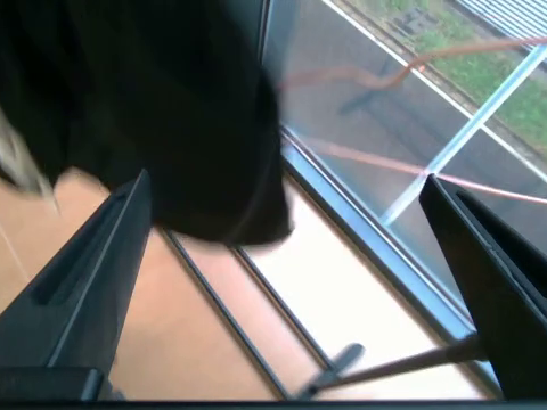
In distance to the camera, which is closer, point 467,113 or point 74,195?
point 467,113

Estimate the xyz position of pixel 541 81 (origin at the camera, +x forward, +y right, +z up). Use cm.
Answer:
(73.0, 52.5, 24.2)

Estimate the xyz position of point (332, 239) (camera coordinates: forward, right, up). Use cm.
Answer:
(127.4, 20.1, -12.0)

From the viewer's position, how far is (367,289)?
47.85 inches

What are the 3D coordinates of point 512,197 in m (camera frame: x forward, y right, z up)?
(0.917, 0.587, 0.018)

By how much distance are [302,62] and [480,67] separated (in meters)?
0.60

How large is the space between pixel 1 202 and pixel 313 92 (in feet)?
3.77

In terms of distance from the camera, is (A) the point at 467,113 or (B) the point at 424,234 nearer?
(A) the point at 467,113

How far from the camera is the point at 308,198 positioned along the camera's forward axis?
1335mm

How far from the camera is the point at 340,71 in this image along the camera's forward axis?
3.749 feet

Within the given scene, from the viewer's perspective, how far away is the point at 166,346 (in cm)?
105.9

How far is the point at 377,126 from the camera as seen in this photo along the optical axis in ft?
3.79

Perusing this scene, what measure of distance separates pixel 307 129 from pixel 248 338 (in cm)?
77.6

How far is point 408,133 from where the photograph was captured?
42.14 inches

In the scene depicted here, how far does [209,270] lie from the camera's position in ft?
3.85

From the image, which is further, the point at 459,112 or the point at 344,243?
the point at 344,243

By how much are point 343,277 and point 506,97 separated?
68.9cm

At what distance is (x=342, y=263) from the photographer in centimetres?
124.2

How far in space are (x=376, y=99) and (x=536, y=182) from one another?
1.526 feet

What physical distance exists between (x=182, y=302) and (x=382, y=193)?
76.1 centimetres

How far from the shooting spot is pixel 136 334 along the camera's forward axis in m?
1.06
